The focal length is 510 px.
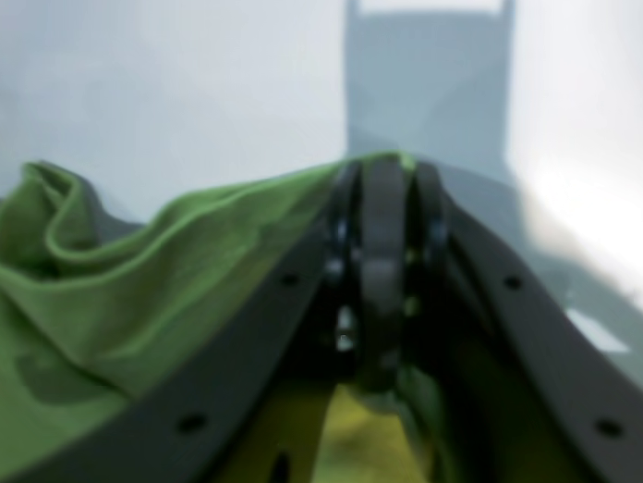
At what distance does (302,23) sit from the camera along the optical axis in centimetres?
10.8

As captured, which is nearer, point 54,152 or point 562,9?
point 562,9

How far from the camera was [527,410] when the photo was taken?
0.063 meters

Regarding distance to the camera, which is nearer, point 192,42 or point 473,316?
point 473,316

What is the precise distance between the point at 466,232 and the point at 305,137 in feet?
0.150

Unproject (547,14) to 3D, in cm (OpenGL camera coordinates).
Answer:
(4.3, 4.4, -9.2)

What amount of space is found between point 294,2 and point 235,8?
0.013 m

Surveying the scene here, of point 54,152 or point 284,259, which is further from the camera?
point 54,152

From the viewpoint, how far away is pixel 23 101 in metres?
0.134

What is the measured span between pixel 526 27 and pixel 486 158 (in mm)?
27

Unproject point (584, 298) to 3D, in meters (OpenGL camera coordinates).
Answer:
(0.062, -0.013, -0.112)

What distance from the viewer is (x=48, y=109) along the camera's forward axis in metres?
0.133

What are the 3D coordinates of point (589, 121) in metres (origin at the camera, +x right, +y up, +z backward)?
(0.055, 0.025, -0.096)

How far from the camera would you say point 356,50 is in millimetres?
106

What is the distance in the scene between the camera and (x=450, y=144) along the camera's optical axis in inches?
4.23

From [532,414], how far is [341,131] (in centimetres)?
7.4

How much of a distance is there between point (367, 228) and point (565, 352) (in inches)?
1.58

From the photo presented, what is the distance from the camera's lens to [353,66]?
10.8 centimetres

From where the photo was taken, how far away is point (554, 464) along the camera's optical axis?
0.185 feet

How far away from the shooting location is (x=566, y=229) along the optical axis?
10.6 centimetres

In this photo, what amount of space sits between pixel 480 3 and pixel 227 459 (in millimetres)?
89
